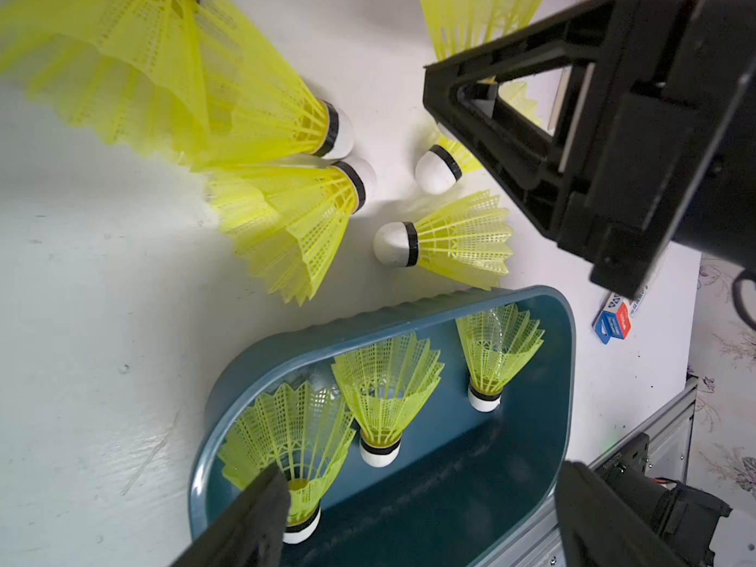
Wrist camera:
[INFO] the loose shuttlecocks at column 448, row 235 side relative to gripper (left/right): right
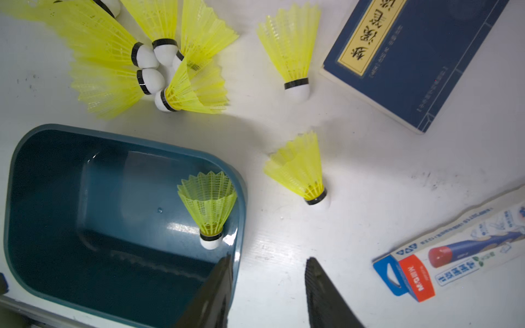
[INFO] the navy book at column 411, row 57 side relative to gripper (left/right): right
